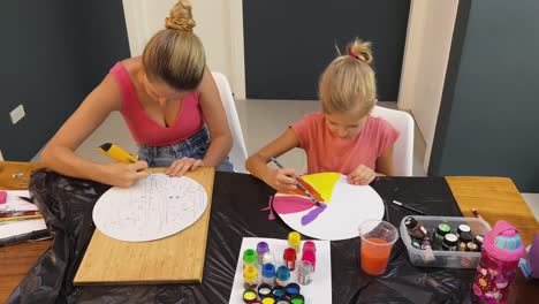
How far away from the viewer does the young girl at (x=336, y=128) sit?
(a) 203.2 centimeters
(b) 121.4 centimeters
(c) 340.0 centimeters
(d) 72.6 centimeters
(a) 203.2 centimeters
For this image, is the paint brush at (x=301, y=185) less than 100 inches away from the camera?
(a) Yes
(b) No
(a) Yes
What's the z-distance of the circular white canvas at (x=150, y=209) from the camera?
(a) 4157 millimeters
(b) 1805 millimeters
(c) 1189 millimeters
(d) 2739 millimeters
(b) 1805 millimeters
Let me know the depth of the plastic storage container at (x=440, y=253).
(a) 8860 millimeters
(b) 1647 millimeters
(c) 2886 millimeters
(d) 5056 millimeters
(b) 1647 millimeters
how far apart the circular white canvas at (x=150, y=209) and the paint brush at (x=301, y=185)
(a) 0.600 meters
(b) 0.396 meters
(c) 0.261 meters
(b) 0.396 meters
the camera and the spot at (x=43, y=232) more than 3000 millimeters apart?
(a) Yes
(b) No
(b) No
